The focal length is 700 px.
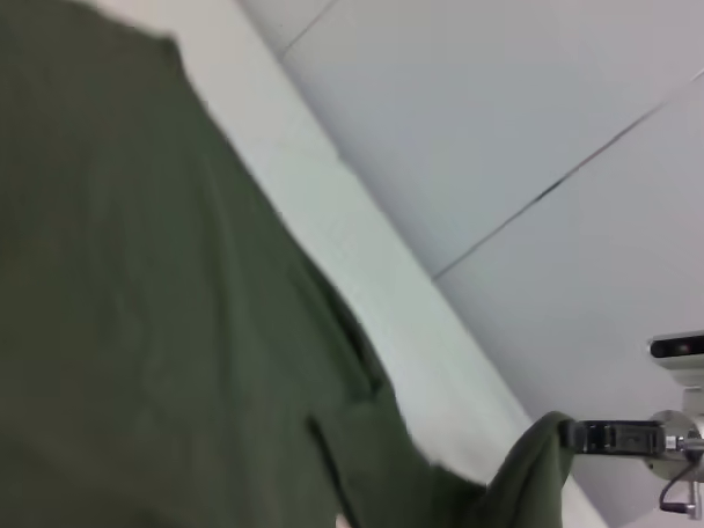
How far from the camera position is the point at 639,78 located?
87.5 centimetres

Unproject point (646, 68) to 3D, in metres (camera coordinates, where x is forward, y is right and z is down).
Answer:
(0.871, 0.358, -0.238)

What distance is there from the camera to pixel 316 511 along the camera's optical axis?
1.371 ft

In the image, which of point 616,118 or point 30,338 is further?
point 616,118

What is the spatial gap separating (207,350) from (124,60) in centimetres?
29.9

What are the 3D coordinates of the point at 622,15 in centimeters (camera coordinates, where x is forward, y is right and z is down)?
(87.7, 33.1, -30.4)

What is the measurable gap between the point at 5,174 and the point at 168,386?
150mm

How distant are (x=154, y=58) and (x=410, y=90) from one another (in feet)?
1.391

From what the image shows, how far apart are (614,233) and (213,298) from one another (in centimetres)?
60.0

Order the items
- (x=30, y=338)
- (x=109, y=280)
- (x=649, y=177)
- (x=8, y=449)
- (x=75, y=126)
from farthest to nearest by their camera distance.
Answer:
1. (x=649, y=177)
2. (x=75, y=126)
3. (x=109, y=280)
4. (x=30, y=338)
5. (x=8, y=449)

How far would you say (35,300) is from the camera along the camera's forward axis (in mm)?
356

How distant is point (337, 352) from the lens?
1.872ft

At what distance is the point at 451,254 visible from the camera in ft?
3.212

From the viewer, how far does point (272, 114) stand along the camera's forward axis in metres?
0.858

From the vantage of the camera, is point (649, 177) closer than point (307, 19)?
Yes

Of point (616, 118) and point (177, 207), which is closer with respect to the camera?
point (177, 207)

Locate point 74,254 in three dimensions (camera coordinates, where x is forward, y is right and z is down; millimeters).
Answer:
(402, -157, -6)

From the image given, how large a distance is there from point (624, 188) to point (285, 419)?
0.614 m

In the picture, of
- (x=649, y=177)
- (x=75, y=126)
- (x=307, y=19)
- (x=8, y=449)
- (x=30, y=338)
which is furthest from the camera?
(x=307, y=19)

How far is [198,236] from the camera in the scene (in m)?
0.516

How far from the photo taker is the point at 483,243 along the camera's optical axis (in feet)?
3.156

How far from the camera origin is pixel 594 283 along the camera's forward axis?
35.88 inches

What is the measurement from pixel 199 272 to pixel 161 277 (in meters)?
0.039
